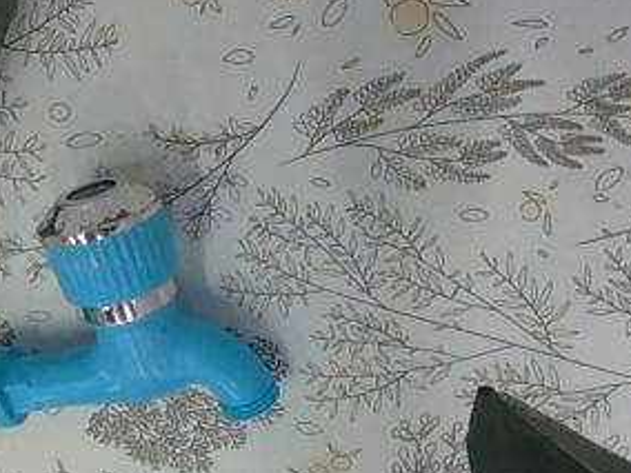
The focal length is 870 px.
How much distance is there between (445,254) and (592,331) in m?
0.052

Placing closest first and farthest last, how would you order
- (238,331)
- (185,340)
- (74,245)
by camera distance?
(74,245) → (185,340) → (238,331)

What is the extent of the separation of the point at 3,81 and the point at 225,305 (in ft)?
0.327

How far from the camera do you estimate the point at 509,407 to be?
135mm

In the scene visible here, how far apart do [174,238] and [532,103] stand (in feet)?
0.364

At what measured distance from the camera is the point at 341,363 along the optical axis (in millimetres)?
285

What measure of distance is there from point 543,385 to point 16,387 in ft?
0.556

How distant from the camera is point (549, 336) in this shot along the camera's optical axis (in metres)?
0.278

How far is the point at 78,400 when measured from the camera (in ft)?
0.902

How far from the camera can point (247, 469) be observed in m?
0.298

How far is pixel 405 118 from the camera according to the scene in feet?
0.869

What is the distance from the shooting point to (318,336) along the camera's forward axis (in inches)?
11.17

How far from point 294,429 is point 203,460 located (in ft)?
0.115

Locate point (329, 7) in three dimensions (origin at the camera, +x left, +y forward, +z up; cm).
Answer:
(-0.4, 25.8, 6.5)

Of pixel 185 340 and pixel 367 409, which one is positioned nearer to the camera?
pixel 185 340

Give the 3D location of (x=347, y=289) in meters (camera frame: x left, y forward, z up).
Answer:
(-0.010, 0.279, -0.017)

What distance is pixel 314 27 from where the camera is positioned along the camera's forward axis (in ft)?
0.853

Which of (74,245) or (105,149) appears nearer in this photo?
(74,245)

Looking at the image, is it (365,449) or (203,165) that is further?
(365,449)

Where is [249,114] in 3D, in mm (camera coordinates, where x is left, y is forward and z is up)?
(20, 267, 37)

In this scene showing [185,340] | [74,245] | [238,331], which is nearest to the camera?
[74,245]

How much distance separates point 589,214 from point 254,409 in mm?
117

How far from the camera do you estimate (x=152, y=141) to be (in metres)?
0.271
